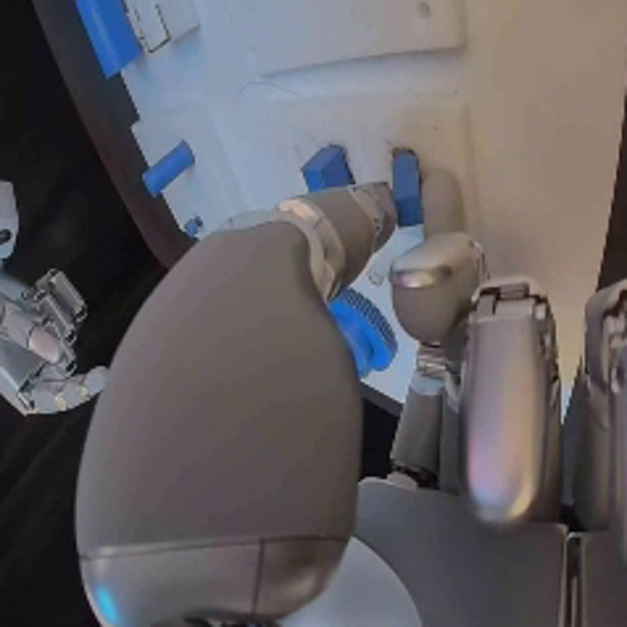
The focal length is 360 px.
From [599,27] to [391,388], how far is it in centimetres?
25.3

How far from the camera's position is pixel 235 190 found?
0.255 metres

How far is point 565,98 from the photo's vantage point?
82mm

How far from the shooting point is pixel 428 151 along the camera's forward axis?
0.403 ft

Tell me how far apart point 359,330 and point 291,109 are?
11.6cm

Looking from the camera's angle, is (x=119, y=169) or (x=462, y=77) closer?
(x=462, y=77)

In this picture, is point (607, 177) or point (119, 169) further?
point (119, 169)

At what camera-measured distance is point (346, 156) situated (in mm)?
151

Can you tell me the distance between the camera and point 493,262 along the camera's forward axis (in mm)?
139

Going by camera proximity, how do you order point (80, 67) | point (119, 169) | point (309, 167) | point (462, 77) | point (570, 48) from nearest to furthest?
point (570, 48) → point (462, 77) → point (309, 167) → point (80, 67) → point (119, 169)

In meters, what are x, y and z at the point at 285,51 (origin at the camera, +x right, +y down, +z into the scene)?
(-0.015, -0.090, 0.139)

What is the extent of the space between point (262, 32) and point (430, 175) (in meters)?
0.092

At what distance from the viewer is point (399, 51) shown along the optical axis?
10.5 centimetres

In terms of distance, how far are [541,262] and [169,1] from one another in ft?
0.711

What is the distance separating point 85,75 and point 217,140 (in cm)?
35.6

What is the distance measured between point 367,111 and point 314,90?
3.3 centimetres

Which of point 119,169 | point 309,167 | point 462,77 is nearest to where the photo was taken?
point 462,77

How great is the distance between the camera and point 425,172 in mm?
128

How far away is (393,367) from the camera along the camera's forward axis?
263mm

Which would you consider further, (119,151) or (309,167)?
(119,151)

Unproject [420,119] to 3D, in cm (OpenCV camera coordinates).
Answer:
(3.8, -5.7, 11.8)

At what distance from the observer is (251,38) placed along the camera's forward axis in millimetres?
147

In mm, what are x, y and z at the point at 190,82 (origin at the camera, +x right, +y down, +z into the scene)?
(-88, -123, 218)
